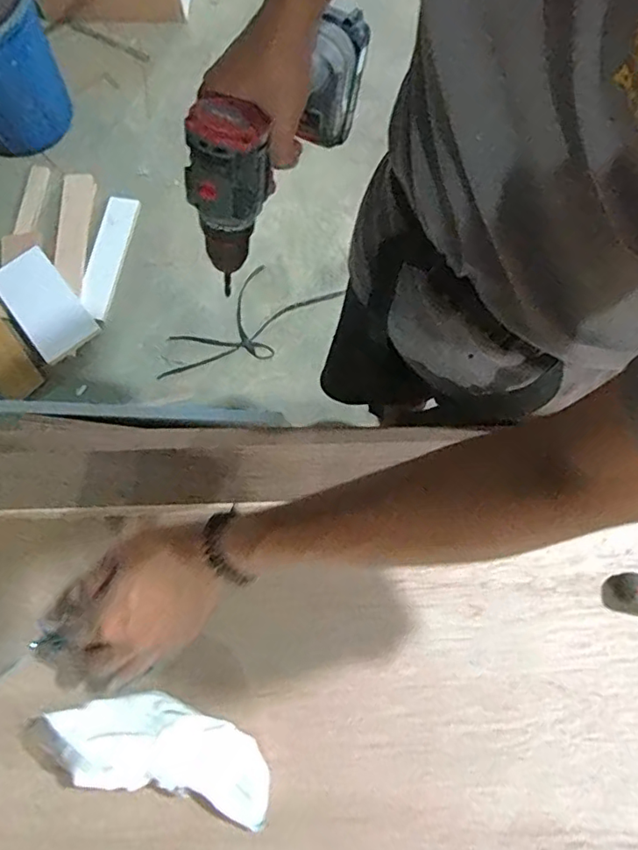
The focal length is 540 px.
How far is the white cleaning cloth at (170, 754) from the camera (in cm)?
44.5
